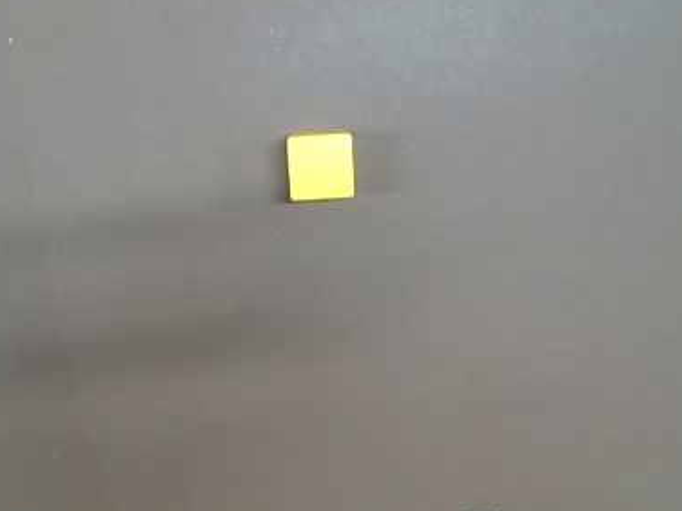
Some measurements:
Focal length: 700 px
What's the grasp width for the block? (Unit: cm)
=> 5 centimetres
